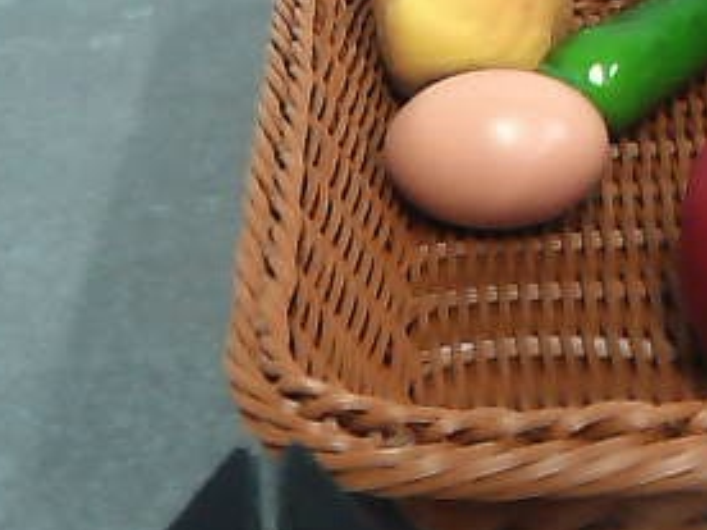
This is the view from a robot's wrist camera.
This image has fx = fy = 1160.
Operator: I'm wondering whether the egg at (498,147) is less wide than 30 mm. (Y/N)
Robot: N
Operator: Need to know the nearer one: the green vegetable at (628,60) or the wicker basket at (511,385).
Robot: the wicker basket
